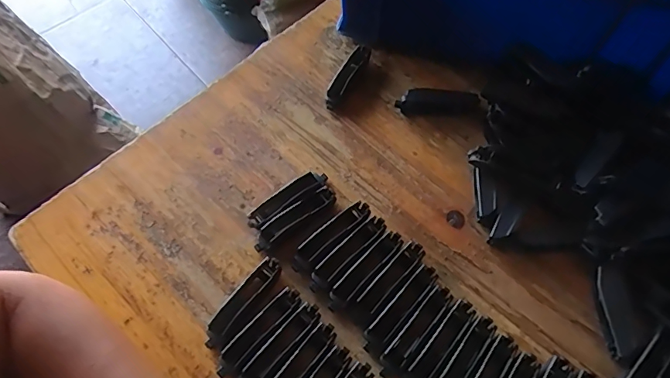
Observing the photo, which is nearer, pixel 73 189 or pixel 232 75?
pixel 73 189

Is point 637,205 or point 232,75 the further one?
point 232,75

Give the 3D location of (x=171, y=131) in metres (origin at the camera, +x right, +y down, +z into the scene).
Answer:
(-0.152, -0.053, 0.412)

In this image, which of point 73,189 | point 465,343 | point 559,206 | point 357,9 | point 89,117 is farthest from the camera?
point 89,117

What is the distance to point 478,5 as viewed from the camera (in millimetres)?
385

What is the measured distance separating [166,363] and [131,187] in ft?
0.508

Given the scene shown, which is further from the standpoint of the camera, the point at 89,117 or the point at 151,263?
the point at 89,117

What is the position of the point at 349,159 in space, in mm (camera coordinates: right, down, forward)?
(13, -26, 397)

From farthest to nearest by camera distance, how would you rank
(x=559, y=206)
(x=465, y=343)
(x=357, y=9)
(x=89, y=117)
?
1. (x=89, y=117)
2. (x=357, y=9)
3. (x=559, y=206)
4. (x=465, y=343)

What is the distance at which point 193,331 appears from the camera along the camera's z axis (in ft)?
1.082

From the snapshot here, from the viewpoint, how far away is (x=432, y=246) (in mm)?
358

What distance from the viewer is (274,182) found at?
15.31 inches

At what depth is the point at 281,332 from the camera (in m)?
0.315

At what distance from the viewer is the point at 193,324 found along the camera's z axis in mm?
333

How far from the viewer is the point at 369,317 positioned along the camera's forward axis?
0.323m

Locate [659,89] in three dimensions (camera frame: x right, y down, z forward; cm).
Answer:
(28.5, -8.7, 39.1)

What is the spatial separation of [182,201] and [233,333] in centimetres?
12.8

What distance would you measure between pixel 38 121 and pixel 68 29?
2.004 ft

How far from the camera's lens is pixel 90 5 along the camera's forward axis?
1.566 meters

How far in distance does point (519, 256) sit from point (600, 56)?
19.1 centimetres

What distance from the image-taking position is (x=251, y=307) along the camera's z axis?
12.66 inches

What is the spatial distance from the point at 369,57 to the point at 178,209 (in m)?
0.234

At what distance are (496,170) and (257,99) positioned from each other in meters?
0.229
